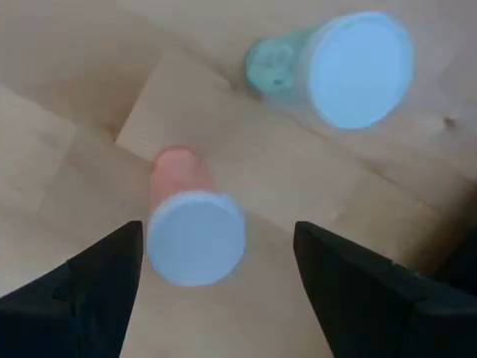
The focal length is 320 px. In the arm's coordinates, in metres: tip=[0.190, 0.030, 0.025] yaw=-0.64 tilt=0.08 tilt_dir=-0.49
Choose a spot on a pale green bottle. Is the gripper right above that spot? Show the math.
Pale green bottle: pixel (330, 68)
Going straight down, the gripper lands at: (227, 228)
Gap right in the picture: about 0.016 m
Gap up in the picture: about 0.053 m
Picture right, in the arm's axes = (cos(yaw), sin(yaw)) = (cos(-0.64), sin(-0.64)) = (0.802, -0.597)
Picture up, in the arm's axes = (-sin(yaw), cos(yaw)) = (0.597, 0.802)
Move = gap right * picture right + gap up * picture up = 0.016 * (0.802, -0.597) + 0.053 * (0.597, 0.802) = (0.044, 0.033) m
Goal = tip + move = (0.190, 0.030) + (0.044, 0.033) = (0.234, 0.063) m
Length of the move = sqrt(0.044^2 + 0.033^2) = 0.055 m
Lined up (within 0.02 m)? 0.055 >= 0.02, so no
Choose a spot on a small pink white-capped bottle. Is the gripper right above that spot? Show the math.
Small pink white-capped bottle: pixel (191, 224)
Going straight down, the gripper lands at: (227, 228)
Gap right in the picture: about -0.014 m
Gap up in the picture: about 0.015 m
Picture right, in the arm's axes = (cos(yaw), sin(yaw)) = (cos(-0.64), sin(-0.64)) = (0.802, -0.597)
Picture up, in the arm's axes = (-sin(yaw), cos(yaw)) = (0.597, 0.802)
Move = gap right * picture right + gap up * picture up = -0.014 * (0.802, -0.597) + 0.015 * (0.597, 0.802) = (-0.002, 0.020) m
Goal = tip + move = (0.190, 0.030) + (-0.002, 0.020) = (0.188, 0.050) m
Length of the move = sqrt((-0.002)^2 + 0.020^2) = 0.02010 m
Lined up (within 0.02 m)? 0.02010 >= 0.02, so no
